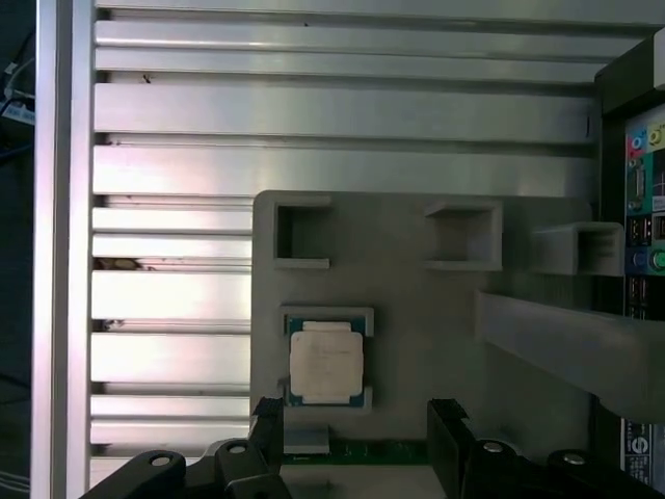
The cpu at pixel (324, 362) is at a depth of 24.2cm.
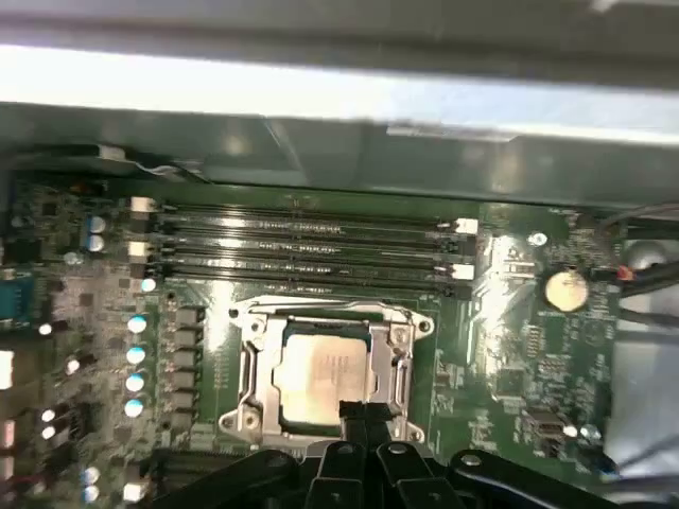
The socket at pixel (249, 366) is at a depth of 20.7cm.
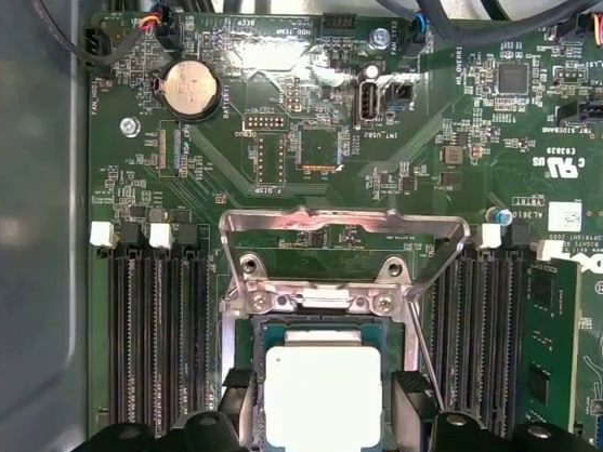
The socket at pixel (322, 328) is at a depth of 16.0cm.
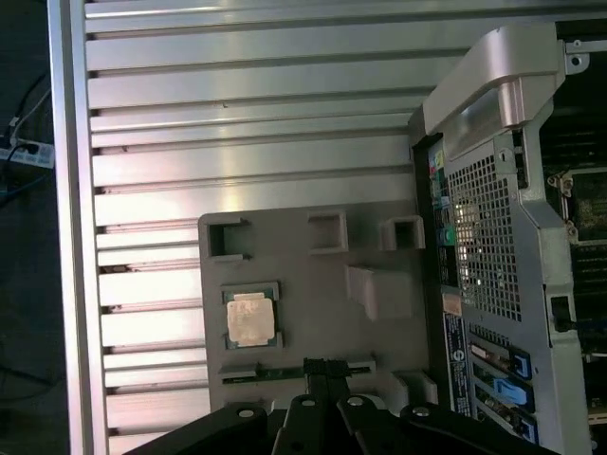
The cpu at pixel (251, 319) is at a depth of 34.9cm.
